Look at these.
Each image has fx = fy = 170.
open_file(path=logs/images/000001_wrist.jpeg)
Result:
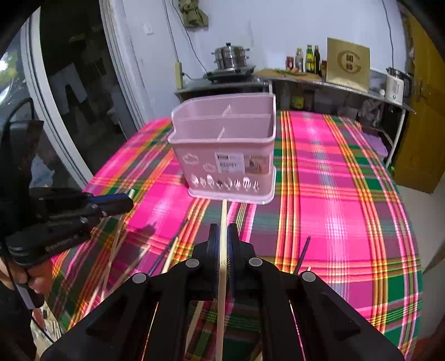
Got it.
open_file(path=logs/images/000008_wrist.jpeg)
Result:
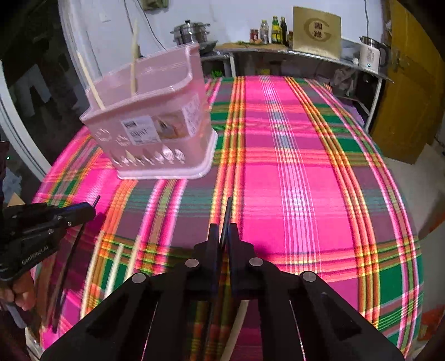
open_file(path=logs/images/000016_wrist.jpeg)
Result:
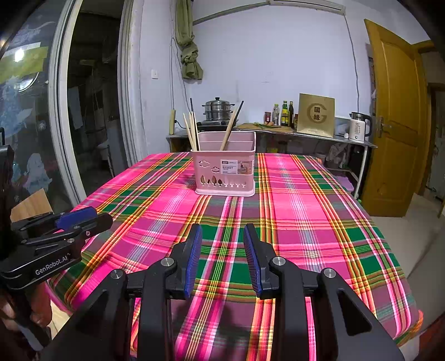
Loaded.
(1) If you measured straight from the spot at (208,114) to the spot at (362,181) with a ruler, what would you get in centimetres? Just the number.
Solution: 154.0
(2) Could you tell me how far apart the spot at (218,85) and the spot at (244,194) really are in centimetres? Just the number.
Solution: 160.0
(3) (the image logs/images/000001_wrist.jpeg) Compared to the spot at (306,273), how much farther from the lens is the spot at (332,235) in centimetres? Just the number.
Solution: 12.3
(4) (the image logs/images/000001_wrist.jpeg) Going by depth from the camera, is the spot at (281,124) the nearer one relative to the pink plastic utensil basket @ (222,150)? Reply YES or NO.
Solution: NO.
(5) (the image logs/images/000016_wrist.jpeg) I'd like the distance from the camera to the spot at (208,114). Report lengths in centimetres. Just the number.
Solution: 144.9
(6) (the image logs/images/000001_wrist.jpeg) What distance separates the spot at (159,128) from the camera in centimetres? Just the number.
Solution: 55.4
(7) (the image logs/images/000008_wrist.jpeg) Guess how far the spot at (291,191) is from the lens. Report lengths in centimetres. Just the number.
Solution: 16.8
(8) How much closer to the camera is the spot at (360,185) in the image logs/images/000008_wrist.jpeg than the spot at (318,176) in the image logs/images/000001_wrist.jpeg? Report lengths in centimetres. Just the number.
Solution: 11.6
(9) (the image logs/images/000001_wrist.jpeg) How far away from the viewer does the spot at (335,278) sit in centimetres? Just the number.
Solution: 14.9
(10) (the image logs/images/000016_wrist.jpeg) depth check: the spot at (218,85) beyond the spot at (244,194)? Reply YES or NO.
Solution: YES.
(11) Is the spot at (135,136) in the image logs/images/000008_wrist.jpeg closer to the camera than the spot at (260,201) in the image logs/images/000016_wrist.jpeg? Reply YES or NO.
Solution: YES.
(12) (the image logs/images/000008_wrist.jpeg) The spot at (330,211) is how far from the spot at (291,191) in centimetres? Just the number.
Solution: 4.7
